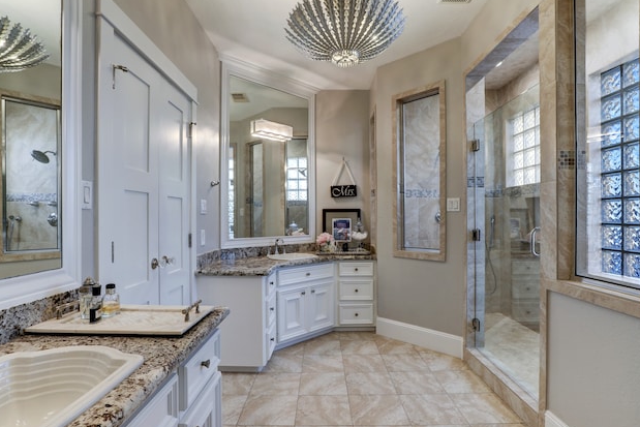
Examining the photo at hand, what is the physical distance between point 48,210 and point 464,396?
245 cm

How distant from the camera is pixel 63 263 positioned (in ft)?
3.88

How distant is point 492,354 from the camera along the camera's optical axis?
98.5 inches

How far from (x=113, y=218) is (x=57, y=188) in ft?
1.11

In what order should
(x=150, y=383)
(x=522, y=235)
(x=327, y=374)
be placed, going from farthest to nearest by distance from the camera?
1. (x=522, y=235)
2. (x=327, y=374)
3. (x=150, y=383)

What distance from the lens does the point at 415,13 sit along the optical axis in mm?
2428

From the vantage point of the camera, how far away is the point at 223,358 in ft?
8.16

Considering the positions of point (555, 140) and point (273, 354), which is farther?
point (273, 354)

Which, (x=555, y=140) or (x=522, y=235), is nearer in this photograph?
(x=555, y=140)

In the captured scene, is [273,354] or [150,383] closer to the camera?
[150,383]

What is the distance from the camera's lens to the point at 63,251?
119 cm

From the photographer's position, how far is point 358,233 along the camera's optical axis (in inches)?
144

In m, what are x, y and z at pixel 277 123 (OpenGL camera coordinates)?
(-0.45, 0.94, -3.48)

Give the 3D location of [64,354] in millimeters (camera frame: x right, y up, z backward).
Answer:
(-676, -372, -874)

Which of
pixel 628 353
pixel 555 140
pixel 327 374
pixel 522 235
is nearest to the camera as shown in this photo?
pixel 628 353

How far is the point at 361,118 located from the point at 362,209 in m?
1.05

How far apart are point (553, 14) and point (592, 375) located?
66.2 inches

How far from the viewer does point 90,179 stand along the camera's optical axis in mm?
1335

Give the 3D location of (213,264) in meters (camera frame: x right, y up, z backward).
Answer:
(-0.88, -0.42, -2.74)

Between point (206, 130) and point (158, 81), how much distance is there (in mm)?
758

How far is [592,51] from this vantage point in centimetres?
158

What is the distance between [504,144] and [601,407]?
6.80ft

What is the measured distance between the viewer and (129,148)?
5.40 ft
